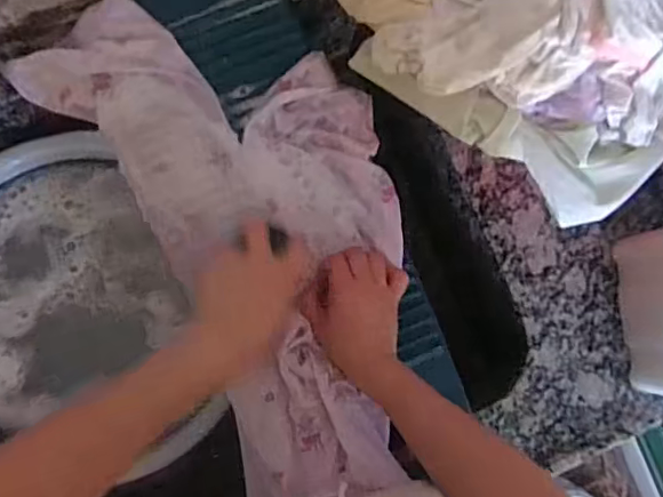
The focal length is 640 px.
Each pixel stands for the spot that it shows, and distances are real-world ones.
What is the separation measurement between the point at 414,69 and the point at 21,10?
1.200ft

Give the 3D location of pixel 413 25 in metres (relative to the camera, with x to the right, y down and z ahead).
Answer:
(0.063, -0.173, 0.498)

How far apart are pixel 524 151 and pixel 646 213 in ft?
0.81

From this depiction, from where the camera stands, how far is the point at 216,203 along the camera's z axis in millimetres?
598

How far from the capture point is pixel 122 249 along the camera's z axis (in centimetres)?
69.0

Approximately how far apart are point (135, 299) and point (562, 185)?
45.4cm

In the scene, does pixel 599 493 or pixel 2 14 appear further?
pixel 599 493

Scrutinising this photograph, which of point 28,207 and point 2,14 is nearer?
point 2,14

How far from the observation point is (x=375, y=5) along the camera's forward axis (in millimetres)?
520

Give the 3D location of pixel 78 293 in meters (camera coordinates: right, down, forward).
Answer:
(-0.275, 0.048, 0.682)

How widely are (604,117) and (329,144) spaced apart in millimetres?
241

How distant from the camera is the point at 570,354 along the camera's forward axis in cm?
65.0

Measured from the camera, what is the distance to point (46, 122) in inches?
26.20

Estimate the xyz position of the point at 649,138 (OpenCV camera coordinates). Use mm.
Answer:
(257, -88, 521)

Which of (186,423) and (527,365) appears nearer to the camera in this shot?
(186,423)

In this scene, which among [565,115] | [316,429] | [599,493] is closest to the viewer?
[565,115]

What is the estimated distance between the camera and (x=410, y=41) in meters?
0.49

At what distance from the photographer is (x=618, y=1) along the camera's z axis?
0.46 meters

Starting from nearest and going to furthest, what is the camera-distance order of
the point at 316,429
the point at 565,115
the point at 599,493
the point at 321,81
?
the point at 565,115
the point at 316,429
the point at 321,81
the point at 599,493

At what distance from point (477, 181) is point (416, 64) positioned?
199 millimetres

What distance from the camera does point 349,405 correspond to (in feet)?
1.86

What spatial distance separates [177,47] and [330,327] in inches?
11.67

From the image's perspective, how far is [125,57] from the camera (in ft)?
1.94
